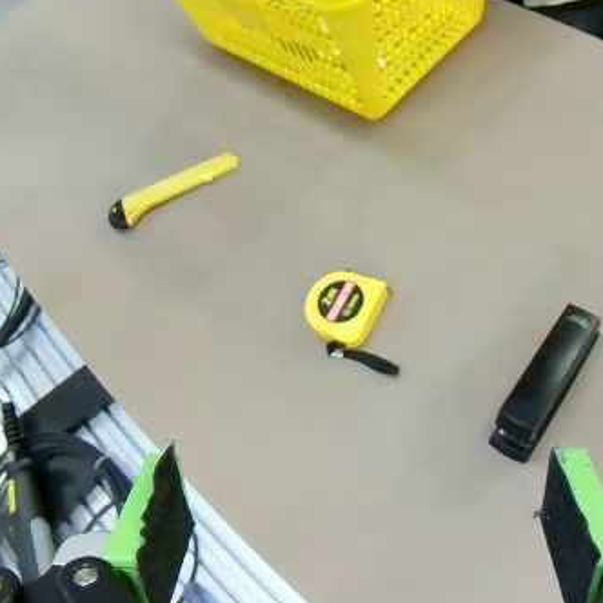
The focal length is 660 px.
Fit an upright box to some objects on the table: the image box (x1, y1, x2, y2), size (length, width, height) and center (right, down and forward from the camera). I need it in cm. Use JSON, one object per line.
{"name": "black stapler", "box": [489, 305, 601, 463], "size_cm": [11.7, 3.3, 4.4], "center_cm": [17.6, 6.3, 45.1]}
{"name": "yellow tape measure", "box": [305, 271, 400, 376], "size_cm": [8.8, 6.5, 2.2], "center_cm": [4.7, 1.5, 53.0]}
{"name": "yellow utility knife", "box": [109, 153, 240, 231], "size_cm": [14.3, 2.9, 1.7], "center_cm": [-13.2, -11.3, 65.7]}

